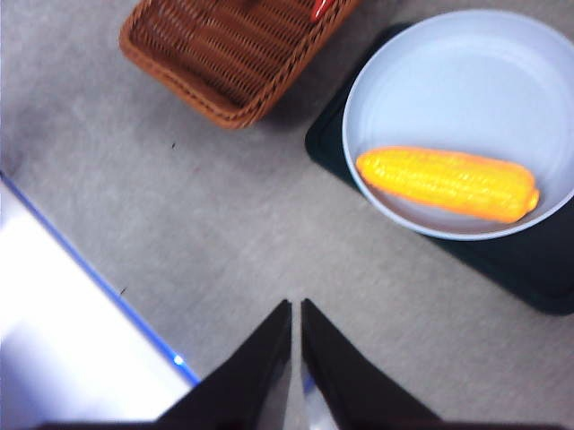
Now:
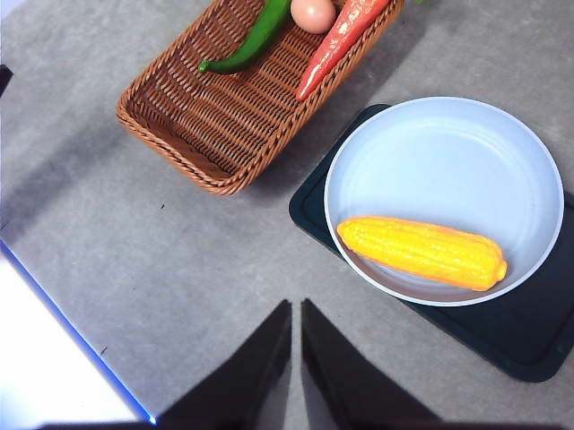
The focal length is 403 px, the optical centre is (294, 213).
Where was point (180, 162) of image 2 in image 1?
[189, 95]
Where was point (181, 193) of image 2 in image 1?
[191, 130]
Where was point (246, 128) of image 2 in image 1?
[257, 55]
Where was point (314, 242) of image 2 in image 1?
[331, 177]
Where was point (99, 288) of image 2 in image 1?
[115, 229]
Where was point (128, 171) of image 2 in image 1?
[135, 109]
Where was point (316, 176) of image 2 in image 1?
[333, 106]
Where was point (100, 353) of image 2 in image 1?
[120, 293]
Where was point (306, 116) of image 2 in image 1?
[322, 37]
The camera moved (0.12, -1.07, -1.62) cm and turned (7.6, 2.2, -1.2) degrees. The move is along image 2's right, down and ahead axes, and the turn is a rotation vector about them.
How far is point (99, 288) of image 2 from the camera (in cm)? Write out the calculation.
Same point in image 1: (115, 229)
Lens distortion: small
Without the rotation = (115, 229) rotated by (-7.6, -2.2, 1.2) degrees = (93, 280)
Shift in y = 280 − 288 = -8 px, too small to triangulate
Estimated depth ≈ 43.2 cm
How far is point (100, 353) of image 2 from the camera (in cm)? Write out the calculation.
Same point in image 1: (120, 293)
Lens distortion: small
Without the rotation = (120, 293) rotated by (-7.6, -2.2, 1.2) degrees = (92, 348)
Shift in x = 92 − 100 = -8 px, too small to triangulate
Estimated depth ≈ 40.3 cm
